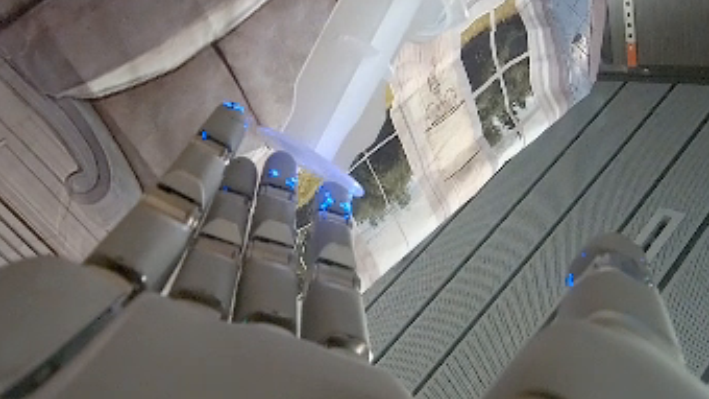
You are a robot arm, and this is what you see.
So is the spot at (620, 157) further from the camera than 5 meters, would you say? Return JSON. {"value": false}
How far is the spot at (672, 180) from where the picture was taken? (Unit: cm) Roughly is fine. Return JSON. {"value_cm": 177}
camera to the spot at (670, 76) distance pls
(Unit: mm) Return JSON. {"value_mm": 2219}
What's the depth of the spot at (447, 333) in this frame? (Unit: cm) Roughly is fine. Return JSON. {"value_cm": 165}
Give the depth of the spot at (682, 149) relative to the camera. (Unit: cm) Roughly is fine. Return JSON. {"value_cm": 186}
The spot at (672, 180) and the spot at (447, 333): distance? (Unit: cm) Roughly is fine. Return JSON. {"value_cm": 95}
